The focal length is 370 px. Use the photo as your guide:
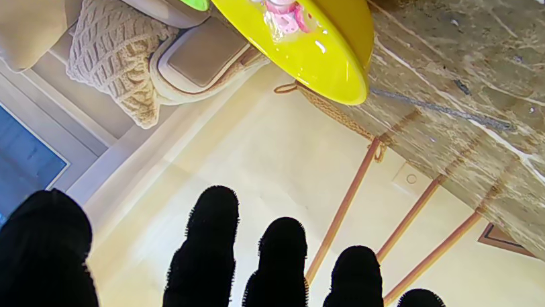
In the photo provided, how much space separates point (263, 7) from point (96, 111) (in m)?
0.413

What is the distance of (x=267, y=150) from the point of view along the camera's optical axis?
1.957ft

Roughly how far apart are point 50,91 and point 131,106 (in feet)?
0.466

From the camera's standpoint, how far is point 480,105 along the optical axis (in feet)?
0.837

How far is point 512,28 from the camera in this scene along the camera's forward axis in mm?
179

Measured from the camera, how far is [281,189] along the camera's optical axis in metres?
0.582

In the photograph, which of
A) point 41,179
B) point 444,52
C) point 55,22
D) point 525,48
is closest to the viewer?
point 525,48

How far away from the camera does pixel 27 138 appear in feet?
1.819

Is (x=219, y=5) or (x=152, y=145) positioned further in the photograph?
(x=152, y=145)

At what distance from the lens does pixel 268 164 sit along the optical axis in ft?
1.939

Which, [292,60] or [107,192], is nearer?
[292,60]

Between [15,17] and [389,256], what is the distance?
74.4 cm

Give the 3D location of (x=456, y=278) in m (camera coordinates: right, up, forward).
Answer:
(0.263, -0.181, 0.542)

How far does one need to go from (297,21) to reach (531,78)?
14.3 cm

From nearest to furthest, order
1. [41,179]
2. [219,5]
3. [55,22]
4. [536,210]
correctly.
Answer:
[219,5]
[536,210]
[41,179]
[55,22]

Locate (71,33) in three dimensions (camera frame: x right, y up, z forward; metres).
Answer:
(-0.350, 0.209, 0.623)

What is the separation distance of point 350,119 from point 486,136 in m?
0.268

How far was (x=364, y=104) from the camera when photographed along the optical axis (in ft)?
1.411

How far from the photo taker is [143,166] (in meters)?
0.562

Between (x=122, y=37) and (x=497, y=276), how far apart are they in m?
0.683

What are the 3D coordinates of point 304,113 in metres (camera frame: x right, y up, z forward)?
(0.050, 0.064, 0.611)

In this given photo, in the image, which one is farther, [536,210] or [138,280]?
[138,280]

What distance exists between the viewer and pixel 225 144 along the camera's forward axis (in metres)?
0.598
